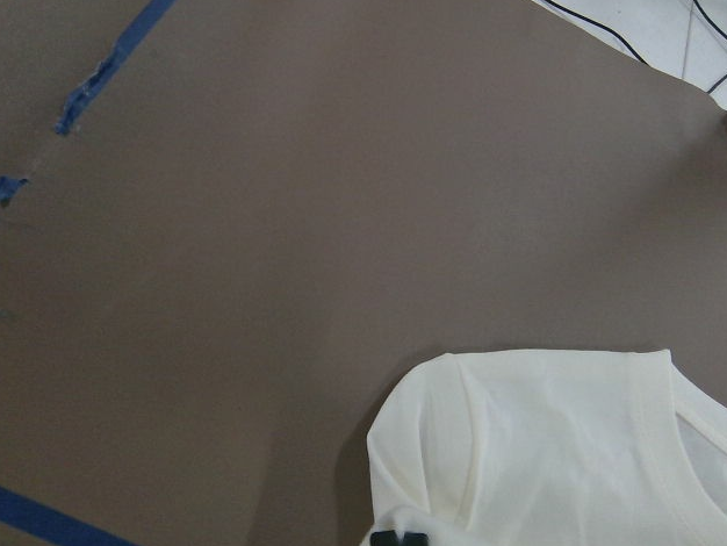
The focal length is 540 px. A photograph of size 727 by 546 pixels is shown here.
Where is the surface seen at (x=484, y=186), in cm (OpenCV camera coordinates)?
(7.0, -5.0, 31.2)

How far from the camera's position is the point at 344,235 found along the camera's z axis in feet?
0.899

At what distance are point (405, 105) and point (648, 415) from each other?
21.7cm

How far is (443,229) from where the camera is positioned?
293 millimetres

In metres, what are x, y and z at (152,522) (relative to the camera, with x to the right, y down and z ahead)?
(-0.081, 0.096, 0.206)

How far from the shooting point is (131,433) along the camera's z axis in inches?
8.46

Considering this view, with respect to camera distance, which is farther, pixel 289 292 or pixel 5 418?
pixel 289 292

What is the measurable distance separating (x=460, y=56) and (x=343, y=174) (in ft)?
0.411

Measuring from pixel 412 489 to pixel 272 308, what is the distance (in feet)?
0.335

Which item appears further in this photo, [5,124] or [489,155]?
[489,155]

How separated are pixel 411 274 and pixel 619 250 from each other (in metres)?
0.137

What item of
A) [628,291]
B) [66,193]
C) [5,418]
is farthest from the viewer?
[628,291]

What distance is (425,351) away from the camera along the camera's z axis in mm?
264

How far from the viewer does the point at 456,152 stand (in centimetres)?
31.5

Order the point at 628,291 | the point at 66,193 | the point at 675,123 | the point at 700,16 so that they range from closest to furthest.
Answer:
the point at 66,193 < the point at 628,291 < the point at 675,123 < the point at 700,16

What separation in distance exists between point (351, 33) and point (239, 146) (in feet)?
0.357

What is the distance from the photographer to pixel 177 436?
0.219m

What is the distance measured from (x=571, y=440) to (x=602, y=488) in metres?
0.026

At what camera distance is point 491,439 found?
0.257 metres

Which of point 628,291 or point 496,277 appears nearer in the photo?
point 496,277

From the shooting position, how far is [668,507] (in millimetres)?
271

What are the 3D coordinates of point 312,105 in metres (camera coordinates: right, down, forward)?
(-0.028, -0.092, 0.297)

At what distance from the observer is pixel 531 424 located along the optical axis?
0.266 m
